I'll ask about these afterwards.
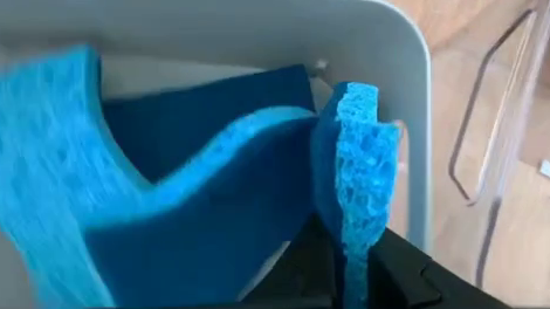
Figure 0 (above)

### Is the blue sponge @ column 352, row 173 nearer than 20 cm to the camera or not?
yep

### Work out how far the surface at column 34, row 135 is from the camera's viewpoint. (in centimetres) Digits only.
15.0

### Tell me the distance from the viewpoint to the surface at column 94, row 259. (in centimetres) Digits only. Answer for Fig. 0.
14.7

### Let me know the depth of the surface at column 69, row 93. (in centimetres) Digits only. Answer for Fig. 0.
14.9

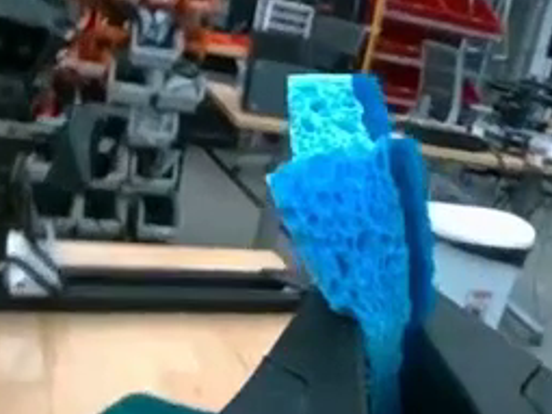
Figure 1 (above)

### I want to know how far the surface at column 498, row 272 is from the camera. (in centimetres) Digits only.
224.7

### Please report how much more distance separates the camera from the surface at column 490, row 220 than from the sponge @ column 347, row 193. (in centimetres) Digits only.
225.7

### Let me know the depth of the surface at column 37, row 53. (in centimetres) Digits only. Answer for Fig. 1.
49.1

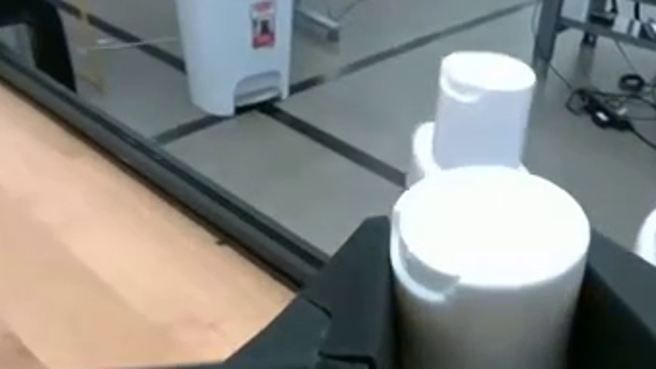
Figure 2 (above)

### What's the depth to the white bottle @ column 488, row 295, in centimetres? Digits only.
7.3

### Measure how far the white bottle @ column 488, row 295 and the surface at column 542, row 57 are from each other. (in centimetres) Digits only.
272.9

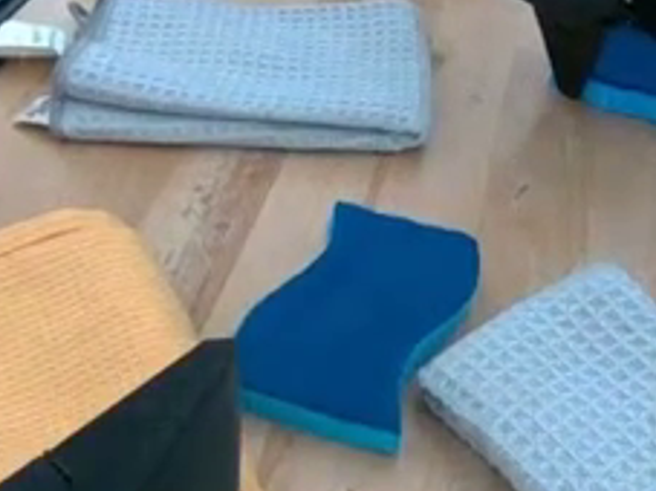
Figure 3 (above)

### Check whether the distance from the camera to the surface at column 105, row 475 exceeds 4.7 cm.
yep

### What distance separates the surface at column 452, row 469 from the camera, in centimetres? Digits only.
31.1

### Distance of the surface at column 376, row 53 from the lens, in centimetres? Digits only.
47.2

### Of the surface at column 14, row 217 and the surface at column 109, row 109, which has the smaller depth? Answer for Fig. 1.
surface at column 109, row 109

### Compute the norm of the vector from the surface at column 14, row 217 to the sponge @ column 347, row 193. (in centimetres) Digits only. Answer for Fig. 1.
65.0

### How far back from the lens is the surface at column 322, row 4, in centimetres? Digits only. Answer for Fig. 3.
54.8

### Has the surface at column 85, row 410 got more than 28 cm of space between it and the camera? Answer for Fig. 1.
yep

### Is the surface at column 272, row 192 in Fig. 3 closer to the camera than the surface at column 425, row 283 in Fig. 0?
nope

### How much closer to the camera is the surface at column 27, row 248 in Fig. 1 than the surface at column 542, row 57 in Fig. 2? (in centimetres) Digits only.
184.1

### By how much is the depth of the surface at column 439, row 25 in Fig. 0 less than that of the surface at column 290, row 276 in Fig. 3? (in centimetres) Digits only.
15.3

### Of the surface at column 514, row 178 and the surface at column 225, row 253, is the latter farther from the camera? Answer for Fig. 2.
yep

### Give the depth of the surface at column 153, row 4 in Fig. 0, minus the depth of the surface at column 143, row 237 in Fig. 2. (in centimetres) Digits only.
-24.9

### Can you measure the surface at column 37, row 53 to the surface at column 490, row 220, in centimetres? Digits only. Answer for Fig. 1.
206.6

